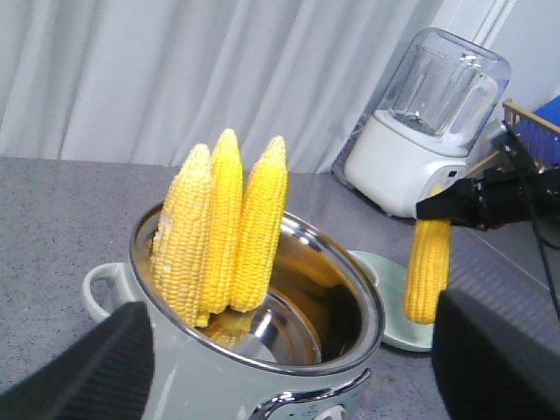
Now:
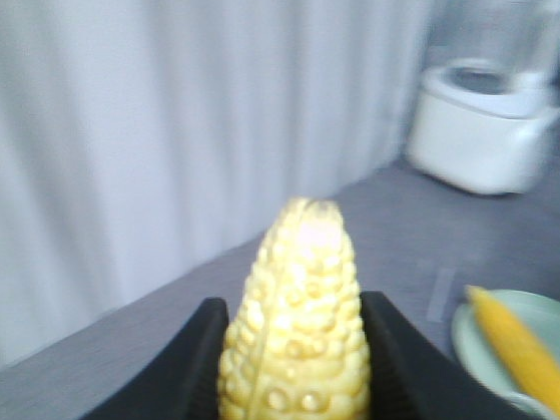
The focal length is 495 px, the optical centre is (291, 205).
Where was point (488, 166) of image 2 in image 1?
[403, 190]
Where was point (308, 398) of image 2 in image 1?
moved
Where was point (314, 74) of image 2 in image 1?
[292, 54]
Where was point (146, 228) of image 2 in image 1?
[121, 95]
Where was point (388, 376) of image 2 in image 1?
on the gripper
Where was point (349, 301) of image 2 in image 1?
moved
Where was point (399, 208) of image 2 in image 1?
[323, 201]
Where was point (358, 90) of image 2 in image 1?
[321, 93]
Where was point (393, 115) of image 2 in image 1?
[342, 132]
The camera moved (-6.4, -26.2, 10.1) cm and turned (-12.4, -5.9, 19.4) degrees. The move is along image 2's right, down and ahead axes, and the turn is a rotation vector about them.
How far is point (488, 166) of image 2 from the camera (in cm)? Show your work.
Match in image 1: (403, 190)
Lens distortion: small
With the camera's turn undone = (403, 190) rotated by (12.4, 5.9, -19.4) degrees = (432, 32)
Shift in y = 32 - 166 = -134 px
Pixels from centre = 32 - 205 = -173 px
Depth = (focal length · move down - pixels from centre · move ahead) / shift = (495 · (-26.2) - (-173) · 10.1) / (-134) = (-12969 - (-1747.3)) / (-134) = -11221.7 / (-134) = 83.7 cm
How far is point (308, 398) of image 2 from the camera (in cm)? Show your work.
Match in image 1: it moved, so can't triangulate
Depth ≈ 7.8 cm
